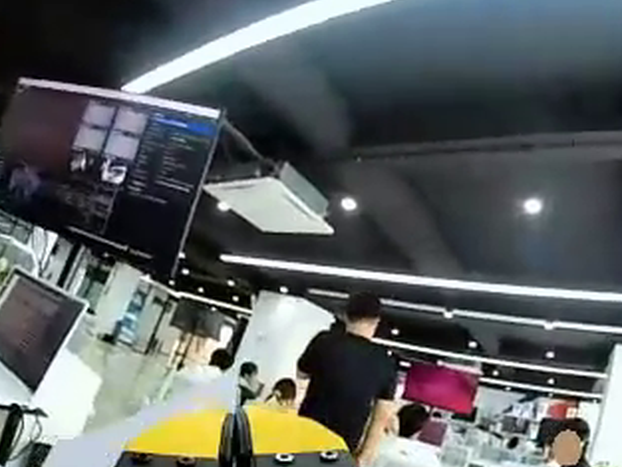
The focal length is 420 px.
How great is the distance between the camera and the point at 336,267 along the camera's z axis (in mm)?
4996

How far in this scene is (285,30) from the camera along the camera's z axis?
1.79 metres

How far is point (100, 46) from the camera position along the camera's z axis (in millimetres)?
2801

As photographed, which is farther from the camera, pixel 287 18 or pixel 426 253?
pixel 426 253

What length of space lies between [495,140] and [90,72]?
333.8 centimetres

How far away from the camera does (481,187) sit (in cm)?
307.4

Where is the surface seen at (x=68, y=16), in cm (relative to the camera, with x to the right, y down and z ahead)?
(-180.7, -170.1, 252.1)

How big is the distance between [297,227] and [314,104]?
4.402ft

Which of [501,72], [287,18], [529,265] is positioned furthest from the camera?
[529,265]

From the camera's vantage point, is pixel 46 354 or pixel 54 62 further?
pixel 54 62

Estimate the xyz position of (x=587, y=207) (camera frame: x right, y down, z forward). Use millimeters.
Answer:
(2219, -178, 2795)

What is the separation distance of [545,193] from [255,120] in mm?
2360

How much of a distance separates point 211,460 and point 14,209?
3.272 feet

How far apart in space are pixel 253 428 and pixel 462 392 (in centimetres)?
335.6

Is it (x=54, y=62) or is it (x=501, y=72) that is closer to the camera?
(x=501, y=72)

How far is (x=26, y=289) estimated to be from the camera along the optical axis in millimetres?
810

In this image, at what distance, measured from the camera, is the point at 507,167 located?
278.1cm

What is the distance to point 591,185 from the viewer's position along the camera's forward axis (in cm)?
258.1

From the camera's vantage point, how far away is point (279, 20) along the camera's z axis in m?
1.75

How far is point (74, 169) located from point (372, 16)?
6.143 ft

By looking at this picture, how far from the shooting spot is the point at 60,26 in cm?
263.3

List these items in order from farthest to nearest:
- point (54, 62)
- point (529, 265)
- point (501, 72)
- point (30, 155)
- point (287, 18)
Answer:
point (529, 265), point (54, 62), point (501, 72), point (287, 18), point (30, 155)

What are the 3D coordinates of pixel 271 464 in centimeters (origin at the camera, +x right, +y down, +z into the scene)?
(-0.7, 4.9, 7.9)
